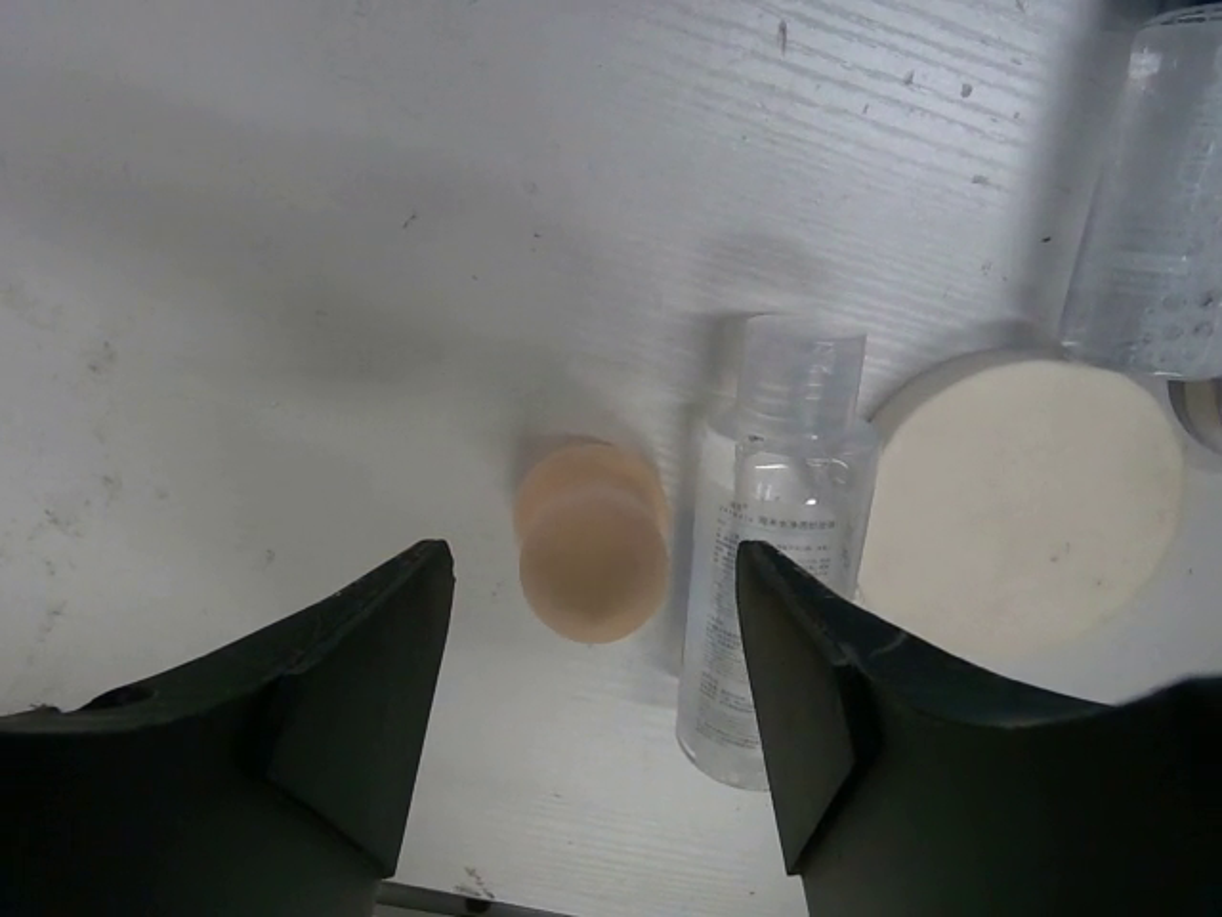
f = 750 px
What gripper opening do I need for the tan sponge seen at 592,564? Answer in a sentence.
The physical width of the tan sponge seen at 592,564 comes out to 3.4 centimeters.

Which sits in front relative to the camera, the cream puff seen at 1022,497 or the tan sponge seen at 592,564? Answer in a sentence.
Comparing the cream puff seen at 1022,497 and the tan sponge seen at 592,564, the smaller distance from the camera belongs to the tan sponge.

